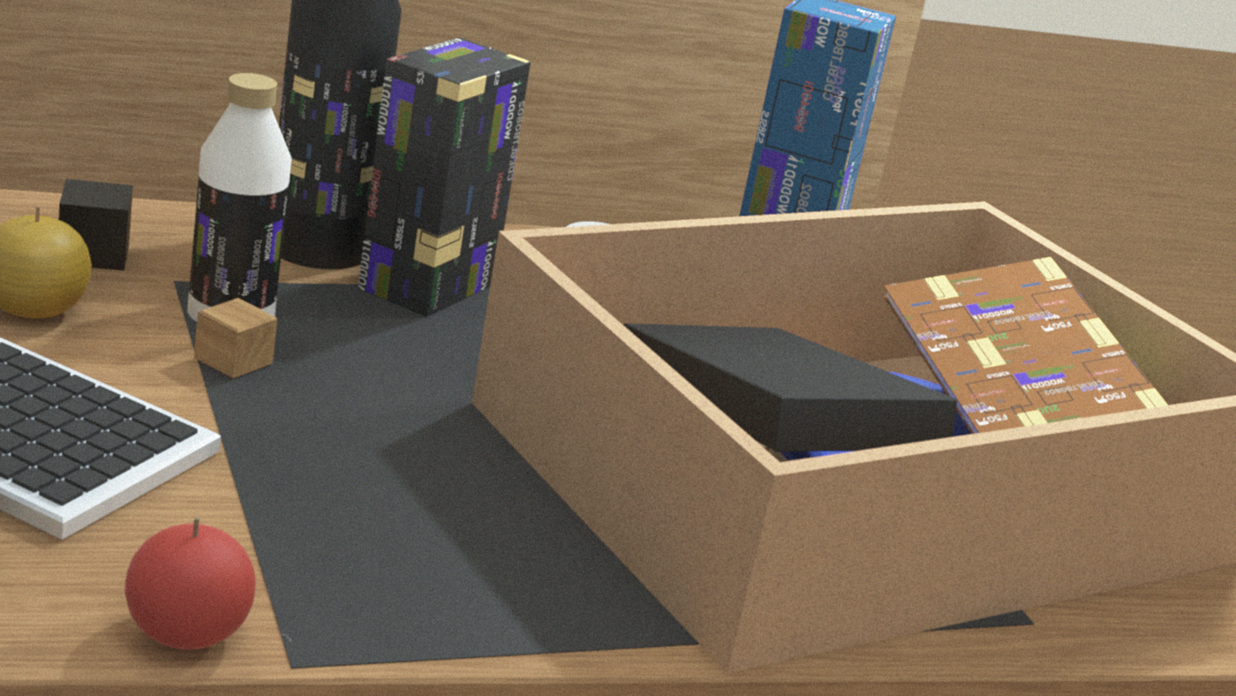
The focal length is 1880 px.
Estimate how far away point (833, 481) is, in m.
0.955
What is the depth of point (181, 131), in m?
1.617
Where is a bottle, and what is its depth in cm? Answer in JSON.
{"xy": [241, 202], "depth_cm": 119.4}
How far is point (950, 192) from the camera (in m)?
4.631
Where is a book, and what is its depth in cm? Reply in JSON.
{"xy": [1018, 347], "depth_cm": 117.7}
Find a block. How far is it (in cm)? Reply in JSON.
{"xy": [99, 219], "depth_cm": 127.0}
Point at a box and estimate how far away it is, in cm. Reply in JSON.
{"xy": [441, 173], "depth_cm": 126.1}
